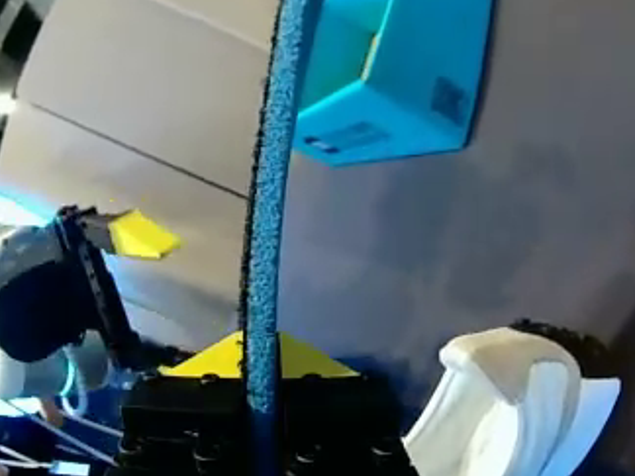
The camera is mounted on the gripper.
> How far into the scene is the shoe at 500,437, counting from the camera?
About 23.2 centimeters
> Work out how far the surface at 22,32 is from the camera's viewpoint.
About 375.9 centimeters
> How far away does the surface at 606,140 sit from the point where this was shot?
About 26.2 centimeters
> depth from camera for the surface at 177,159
About 181.4 centimeters
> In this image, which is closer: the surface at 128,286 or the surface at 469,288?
The surface at 469,288
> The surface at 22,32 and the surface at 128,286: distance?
About 430.3 centimeters
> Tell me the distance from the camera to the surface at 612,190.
About 24.9 centimeters
